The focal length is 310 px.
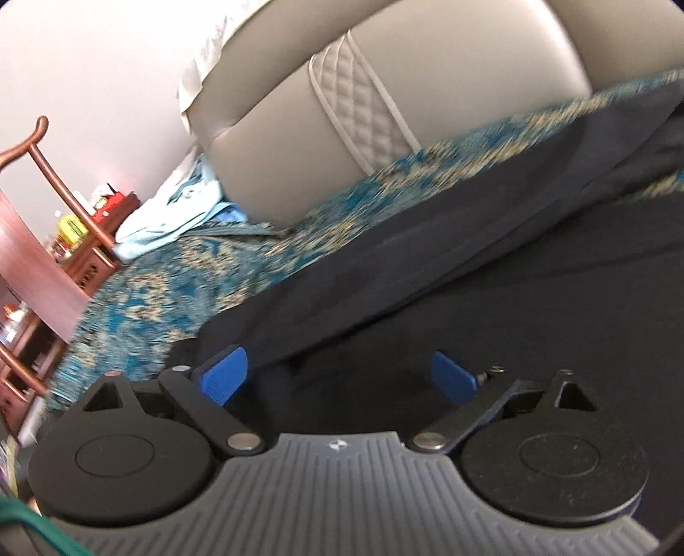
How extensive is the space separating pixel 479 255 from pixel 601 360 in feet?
0.30

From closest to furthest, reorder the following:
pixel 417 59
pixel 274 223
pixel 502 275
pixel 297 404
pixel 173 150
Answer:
pixel 502 275 → pixel 297 404 → pixel 417 59 → pixel 274 223 → pixel 173 150

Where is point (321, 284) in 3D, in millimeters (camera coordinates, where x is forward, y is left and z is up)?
(252, 13, -11)

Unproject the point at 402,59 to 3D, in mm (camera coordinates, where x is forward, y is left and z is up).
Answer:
(352, -86, 281)

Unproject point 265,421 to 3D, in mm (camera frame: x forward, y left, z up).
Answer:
(206, 52, -109)

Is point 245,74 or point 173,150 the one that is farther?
point 173,150

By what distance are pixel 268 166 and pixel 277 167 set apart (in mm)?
21

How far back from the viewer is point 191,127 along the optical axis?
0.60 m

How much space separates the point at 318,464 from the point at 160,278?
54.0 centimetres

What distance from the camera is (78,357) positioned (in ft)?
1.21

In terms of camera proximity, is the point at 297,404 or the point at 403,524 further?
the point at 297,404

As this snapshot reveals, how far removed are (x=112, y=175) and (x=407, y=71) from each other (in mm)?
1399

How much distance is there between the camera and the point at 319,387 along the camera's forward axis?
198mm

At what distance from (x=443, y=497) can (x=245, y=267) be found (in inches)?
21.17

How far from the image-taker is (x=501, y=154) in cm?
27.4

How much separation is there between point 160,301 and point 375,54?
0.50 meters

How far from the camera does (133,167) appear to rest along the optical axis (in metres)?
1.10

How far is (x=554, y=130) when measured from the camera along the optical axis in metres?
0.24

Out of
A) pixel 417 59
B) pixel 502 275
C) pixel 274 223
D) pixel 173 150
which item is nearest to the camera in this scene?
pixel 502 275

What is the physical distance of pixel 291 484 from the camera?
45 millimetres

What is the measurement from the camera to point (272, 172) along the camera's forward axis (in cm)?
53.1

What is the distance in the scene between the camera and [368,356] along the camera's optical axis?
18.6 cm
